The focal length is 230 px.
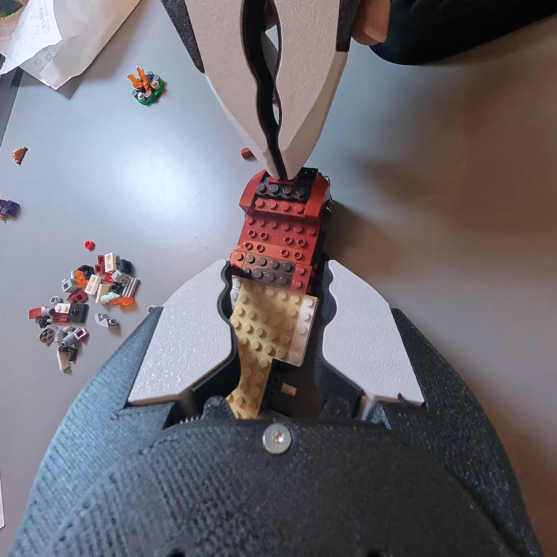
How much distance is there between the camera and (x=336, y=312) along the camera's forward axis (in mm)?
90

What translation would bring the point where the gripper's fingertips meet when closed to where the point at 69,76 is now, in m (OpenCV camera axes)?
(-0.238, -0.221, 0.122)

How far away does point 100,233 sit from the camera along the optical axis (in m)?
0.22

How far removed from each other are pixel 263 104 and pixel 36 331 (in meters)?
0.27

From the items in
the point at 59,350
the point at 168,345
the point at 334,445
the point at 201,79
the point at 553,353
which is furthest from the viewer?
the point at 201,79

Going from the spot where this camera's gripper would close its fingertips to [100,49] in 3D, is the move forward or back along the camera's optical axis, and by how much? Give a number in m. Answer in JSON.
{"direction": "forward", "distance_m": 0.128}

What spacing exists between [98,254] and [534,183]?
321 millimetres

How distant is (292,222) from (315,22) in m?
0.08

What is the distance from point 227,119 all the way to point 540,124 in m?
0.22

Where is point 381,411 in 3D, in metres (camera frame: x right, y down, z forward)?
(0.026, 0.034, 0.059)

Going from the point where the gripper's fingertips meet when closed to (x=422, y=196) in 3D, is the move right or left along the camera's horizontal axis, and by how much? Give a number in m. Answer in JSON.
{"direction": "right", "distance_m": 0.093}

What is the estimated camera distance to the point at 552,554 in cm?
10.4

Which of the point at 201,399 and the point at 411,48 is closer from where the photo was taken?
the point at 201,399

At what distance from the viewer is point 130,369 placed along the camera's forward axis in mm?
68

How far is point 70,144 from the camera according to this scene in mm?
254

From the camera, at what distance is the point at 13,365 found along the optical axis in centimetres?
20.9

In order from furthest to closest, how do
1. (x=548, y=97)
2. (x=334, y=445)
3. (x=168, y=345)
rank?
1. (x=548, y=97)
2. (x=168, y=345)
3. (x=334, y=445)

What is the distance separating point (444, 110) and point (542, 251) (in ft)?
0.35

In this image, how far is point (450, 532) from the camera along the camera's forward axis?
38 millimetres

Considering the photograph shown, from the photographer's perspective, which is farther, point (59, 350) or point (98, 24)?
point (98, 24)

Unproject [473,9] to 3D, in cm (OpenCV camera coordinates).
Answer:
(12.1, -16.7, 14.5)

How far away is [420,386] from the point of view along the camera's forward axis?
0.06 meters

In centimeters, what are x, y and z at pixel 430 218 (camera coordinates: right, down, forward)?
(9.5, -3.7, 14.6)

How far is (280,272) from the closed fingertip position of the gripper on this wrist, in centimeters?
0.9

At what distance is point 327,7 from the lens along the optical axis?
7.9 cm

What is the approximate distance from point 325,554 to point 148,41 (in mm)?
403
